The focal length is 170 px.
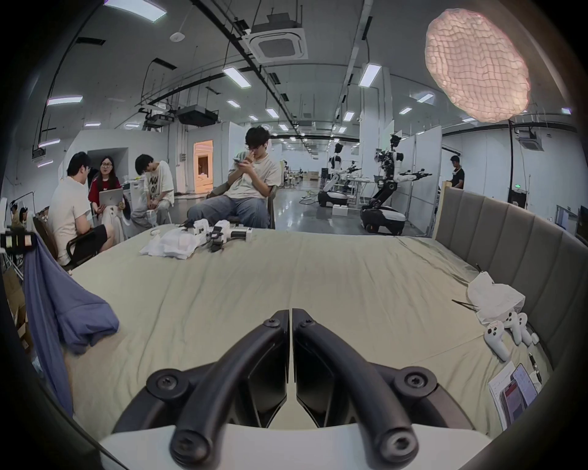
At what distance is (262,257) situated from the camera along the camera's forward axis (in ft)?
2.25

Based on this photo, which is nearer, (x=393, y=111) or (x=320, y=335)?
(x=320, y=335)

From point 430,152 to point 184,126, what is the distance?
27.762ft

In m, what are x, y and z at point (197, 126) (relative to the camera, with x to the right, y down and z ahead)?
(-4.066, -4.614, 5.681)

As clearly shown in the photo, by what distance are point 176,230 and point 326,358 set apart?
95.2 cm

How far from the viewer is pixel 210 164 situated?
6528 millimetres

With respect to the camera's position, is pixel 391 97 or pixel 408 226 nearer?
pixel 408 226

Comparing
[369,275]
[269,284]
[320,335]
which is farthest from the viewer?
[369,275]

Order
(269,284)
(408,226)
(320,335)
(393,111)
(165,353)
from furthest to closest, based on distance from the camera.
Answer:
(393,111)
(408,226)
(269,284)
(165,353)
(320,335)

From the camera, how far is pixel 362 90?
4.28 m

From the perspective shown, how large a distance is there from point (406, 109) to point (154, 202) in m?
8.21

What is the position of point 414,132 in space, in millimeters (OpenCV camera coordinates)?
(4839, -4148, 5066)

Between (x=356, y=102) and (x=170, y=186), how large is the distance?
6.63m

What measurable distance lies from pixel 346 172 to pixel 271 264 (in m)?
3.67

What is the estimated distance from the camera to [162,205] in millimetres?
1596

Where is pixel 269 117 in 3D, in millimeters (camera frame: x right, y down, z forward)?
(-1115, -5273, 6581)

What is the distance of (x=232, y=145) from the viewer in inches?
244.36

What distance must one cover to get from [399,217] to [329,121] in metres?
6.39

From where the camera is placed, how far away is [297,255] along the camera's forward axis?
71.3 centimetres

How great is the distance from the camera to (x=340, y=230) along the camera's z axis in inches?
100.59

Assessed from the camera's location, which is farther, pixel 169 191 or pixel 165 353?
pixel 169 191

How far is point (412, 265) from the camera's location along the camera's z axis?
2.045ft

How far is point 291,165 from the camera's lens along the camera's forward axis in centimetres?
692.3
